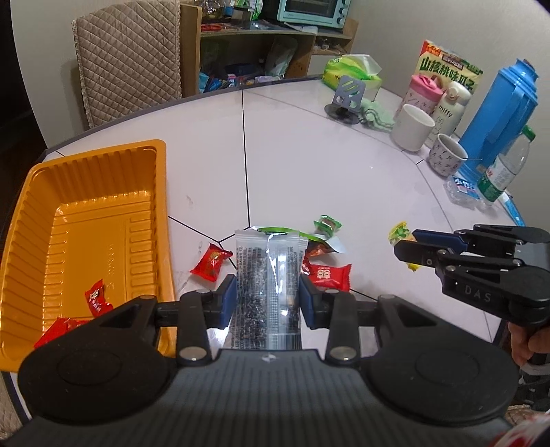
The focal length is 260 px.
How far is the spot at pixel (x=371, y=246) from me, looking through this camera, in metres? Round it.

Approx. 0.34 m.

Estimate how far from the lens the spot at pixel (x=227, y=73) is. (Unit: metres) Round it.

Approx. 1.12 m.

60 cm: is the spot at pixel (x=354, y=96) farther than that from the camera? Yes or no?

No.

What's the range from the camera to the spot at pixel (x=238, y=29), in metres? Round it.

Approx. 0.79 m.

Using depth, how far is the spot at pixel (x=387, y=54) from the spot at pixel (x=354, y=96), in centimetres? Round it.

Approx. 88 cm.

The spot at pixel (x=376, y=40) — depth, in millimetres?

Approx. 1016 mm.

